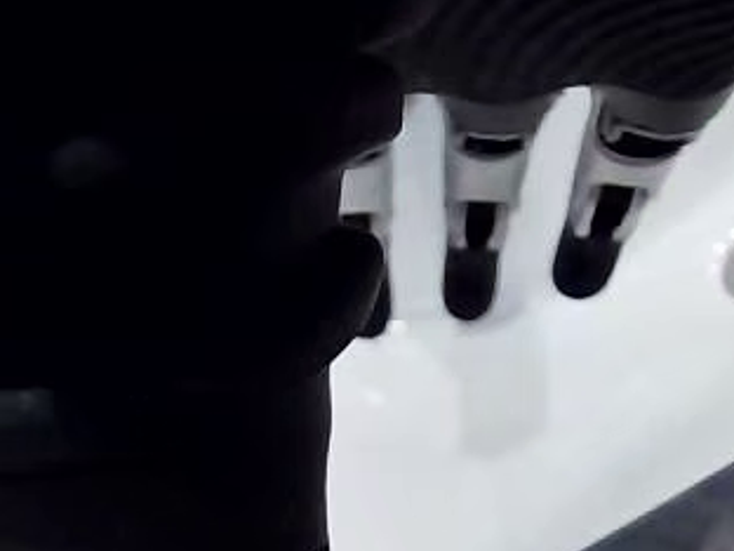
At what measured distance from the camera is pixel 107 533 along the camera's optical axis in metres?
0.06

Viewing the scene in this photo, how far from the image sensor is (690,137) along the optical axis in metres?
0.12

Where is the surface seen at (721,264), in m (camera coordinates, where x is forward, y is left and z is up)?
(0.289, -0.143, 0.004)

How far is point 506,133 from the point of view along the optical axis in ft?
0.45

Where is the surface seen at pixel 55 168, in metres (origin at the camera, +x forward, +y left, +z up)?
(0.049, 0.020, 0.006)

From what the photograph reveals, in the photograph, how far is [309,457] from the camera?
2.72 inches

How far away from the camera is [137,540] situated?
6.1 cm

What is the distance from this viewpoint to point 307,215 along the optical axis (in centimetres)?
6.0

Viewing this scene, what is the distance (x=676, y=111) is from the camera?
111 mm

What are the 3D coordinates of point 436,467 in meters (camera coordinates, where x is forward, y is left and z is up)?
(0.328, -0.032, -0.091)

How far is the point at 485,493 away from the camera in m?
0.29

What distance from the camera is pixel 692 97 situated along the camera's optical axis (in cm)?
10.6
